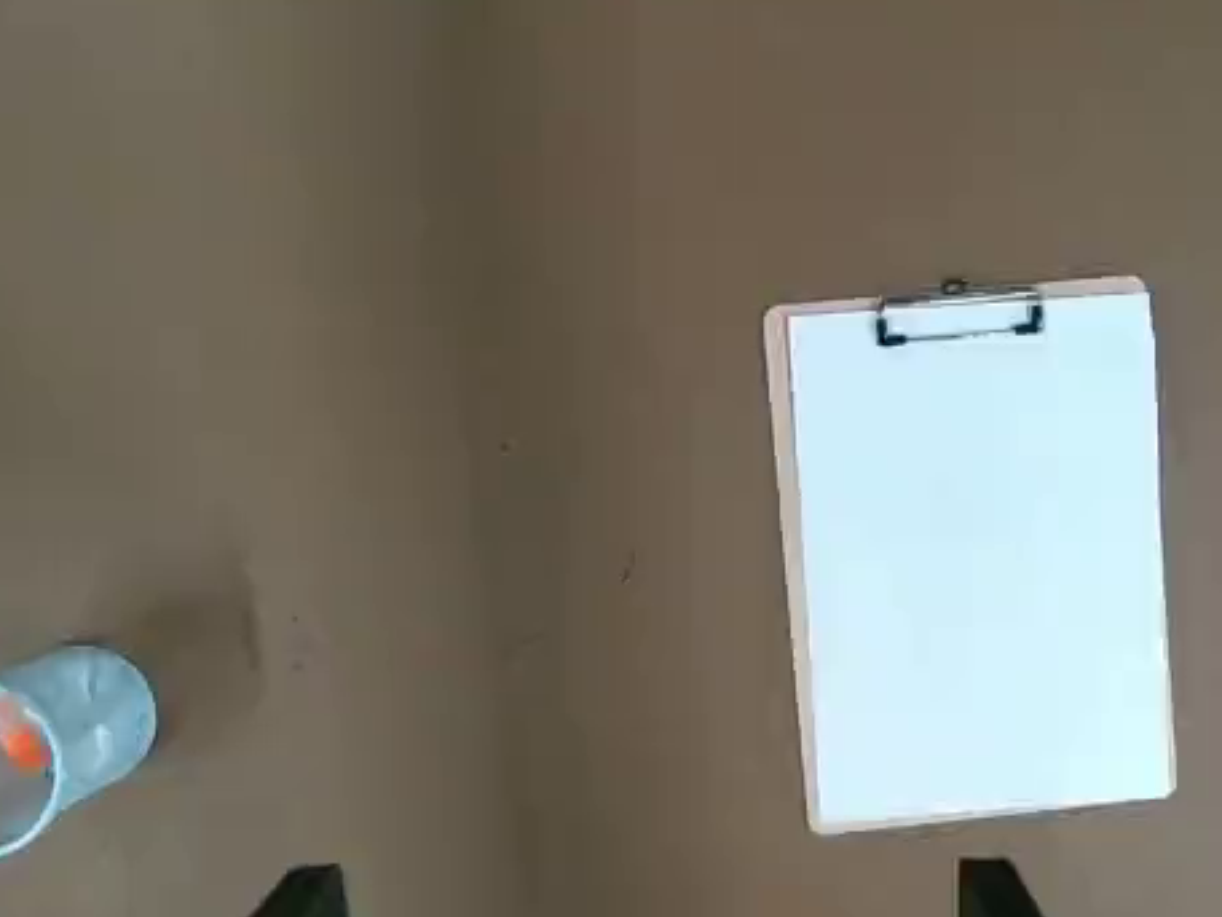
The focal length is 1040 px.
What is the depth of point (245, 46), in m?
0.576
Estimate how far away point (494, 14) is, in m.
0.579
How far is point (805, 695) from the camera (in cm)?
60.6
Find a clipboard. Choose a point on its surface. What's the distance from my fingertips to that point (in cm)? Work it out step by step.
Where the fingertips would meet: pixel (662, 867), depth ~ 15.6 cm
Clipboard: pixel (968, 470), depth ~ 59.8 cm
Ahead = object depth - fingertip depth = 59.8 - 15.6 = 44.2 cm
Right of the fingertips ~ 15.2 cm
Down from the fingertips ~ -7.3 cm
Straight-line distance = sqrt(ahead**2 + right**2 + down**2) = sqrt(44.2**2 + 15.2**2 + (-7.3)**2) = 47.3 cm
